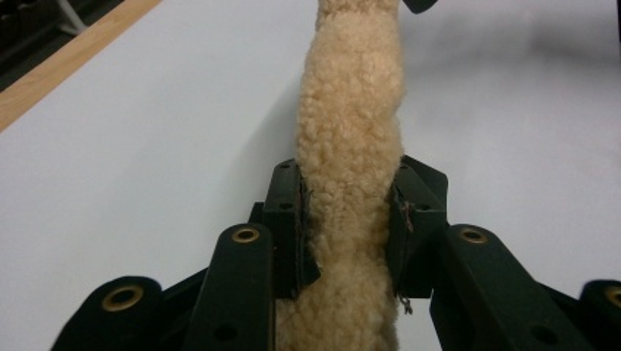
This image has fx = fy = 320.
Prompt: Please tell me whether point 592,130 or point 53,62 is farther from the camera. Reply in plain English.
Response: When point 592,130 and point 53,62 are compared by camera distance, the farther is point 53,62.

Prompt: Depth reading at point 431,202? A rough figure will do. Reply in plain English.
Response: The range from the camera to point 431,202 is 8cm.

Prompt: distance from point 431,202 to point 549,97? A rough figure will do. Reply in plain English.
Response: Between point 431,202 and point 549,97, the distance is 28cm.

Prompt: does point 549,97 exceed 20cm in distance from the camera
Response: Yep.

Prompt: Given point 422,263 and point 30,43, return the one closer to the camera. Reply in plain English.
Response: In the comparison between point 422,263 and point 30,43, the closer to the camera is point 422,263.

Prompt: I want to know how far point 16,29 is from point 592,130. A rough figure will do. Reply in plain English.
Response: The real-world distance between point 16,29 and point 592,130 is approximately 237cm.

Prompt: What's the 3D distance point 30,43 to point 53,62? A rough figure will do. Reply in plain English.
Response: The vector from point 30,43 to point 53,62 has a length of 173cm.

